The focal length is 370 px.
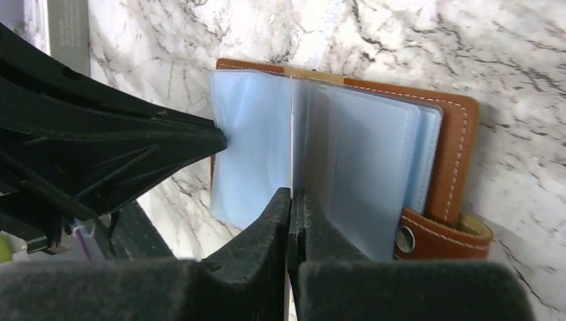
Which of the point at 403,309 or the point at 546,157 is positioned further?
the point at 546,157

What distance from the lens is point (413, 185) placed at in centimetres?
13.5

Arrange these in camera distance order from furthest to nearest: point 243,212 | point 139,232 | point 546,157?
point 139,232 → point 243,212 → point 546,157

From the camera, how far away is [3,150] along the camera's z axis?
6.04 inches

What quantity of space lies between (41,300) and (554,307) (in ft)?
0.480

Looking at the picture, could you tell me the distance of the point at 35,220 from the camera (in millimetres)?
185

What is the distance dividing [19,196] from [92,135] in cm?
5.0

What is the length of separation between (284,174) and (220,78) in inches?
2.64

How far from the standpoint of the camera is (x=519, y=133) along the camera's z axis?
0.117m

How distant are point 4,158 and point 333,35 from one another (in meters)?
0.146

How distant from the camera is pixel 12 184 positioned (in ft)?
0.520

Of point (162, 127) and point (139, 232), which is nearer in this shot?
point (162, 127)

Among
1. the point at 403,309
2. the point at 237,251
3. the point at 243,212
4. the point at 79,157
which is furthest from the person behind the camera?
the point at 243,212

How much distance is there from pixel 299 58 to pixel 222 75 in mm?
47

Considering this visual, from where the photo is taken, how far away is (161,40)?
27.6cm

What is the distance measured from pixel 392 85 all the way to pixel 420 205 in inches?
1.91

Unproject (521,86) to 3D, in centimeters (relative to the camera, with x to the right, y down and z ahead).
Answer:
(7.9, -2.4, 11.4)

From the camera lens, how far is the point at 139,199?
13.98 inches

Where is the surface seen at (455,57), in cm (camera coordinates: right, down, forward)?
(6.3, -3.7, 12.7)

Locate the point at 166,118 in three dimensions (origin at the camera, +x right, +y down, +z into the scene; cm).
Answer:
(-6.0, -2.2, 19.5)

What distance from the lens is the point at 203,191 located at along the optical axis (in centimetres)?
26.9

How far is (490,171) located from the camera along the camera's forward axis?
0.126 m
